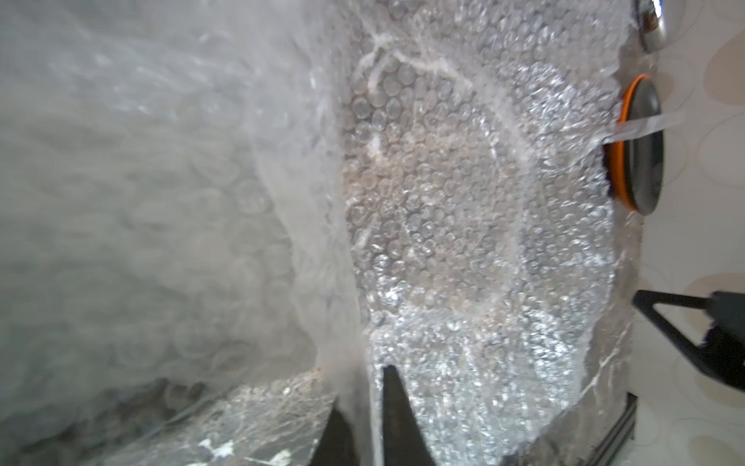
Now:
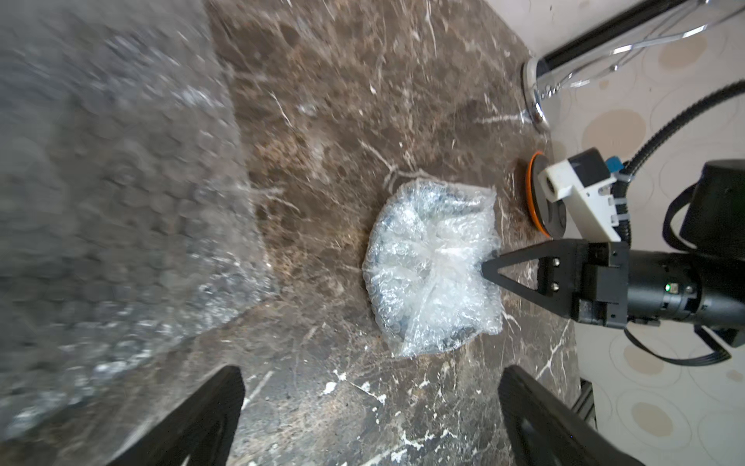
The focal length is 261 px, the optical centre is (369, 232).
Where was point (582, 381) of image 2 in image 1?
[629, 396]
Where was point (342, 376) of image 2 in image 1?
[226, 449]
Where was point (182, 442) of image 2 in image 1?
on the gripper
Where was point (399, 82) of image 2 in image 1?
out of view
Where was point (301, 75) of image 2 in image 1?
out of view
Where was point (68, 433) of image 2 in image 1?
out of view
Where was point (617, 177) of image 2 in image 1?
moved
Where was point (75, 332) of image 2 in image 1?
out of view
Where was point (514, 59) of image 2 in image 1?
out of view
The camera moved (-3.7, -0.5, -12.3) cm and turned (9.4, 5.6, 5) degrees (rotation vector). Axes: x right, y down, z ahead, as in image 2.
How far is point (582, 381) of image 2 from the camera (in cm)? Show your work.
In image 1: (629, 396)
Lens distortion: small, but non-square pixels can throw off triangulation
Estimated depth ~ 61.4 cm
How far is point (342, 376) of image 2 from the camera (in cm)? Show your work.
In image 1: (226, 449)
Lens distortion: small, but non-square pixels can throw off triangulation
Estimated depth ~ 20.7 cm
